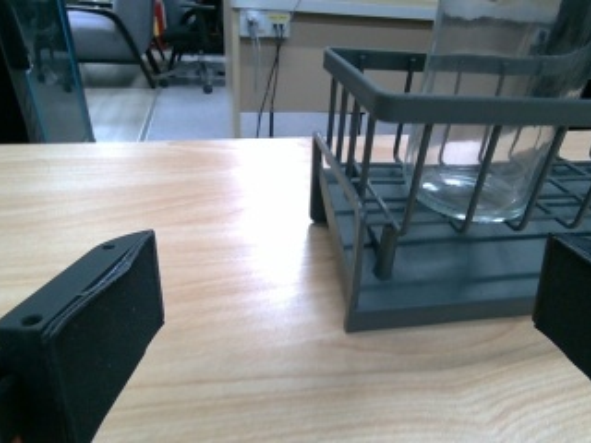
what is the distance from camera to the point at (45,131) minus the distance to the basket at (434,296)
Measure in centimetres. 103.9 cm
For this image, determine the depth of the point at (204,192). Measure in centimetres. 28.0 cm
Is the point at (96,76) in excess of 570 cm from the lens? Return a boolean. False
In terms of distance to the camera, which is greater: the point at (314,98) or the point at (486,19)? The point at (314,98)
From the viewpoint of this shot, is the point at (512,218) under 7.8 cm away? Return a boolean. False
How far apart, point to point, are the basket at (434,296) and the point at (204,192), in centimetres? 17.1 cm
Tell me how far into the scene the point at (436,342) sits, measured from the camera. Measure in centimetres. 17.3 cm
